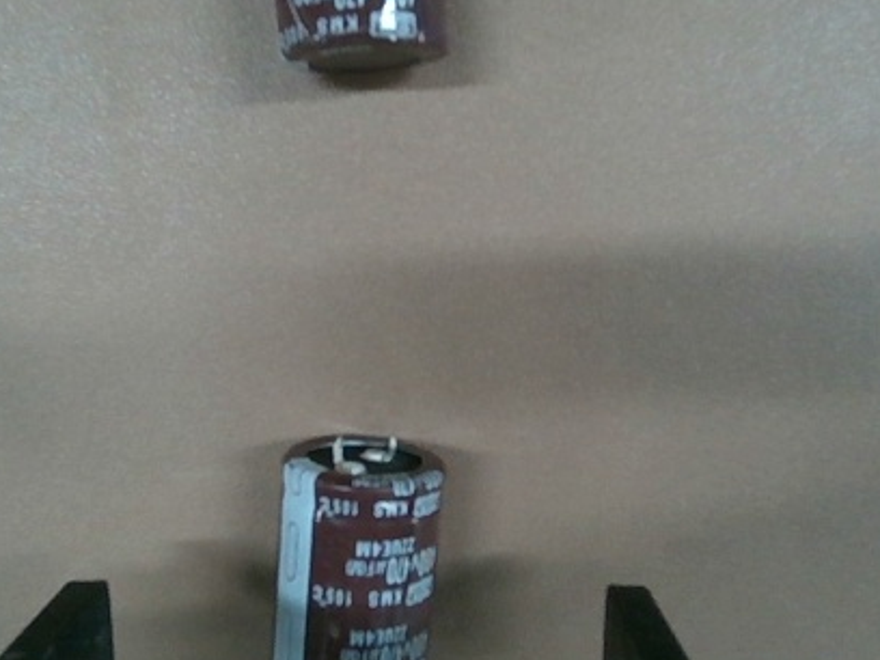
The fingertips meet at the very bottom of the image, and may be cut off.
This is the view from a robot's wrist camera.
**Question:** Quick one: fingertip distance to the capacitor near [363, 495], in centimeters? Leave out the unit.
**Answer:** 3.8

